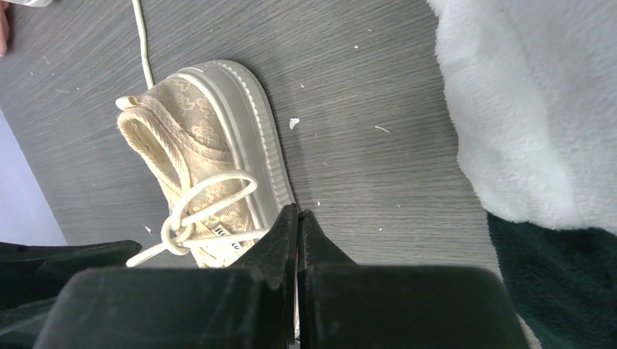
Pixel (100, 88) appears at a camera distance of 34.5 centimeters.
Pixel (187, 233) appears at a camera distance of 21.0 centimeters.
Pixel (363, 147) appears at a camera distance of 20.3 centimeters.
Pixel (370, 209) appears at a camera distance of 21.7 centimeters.
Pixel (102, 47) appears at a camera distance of 31.7 centimeters.
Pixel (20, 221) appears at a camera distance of 59.3 centimeters.
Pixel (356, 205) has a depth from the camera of 22.2 centimeters.
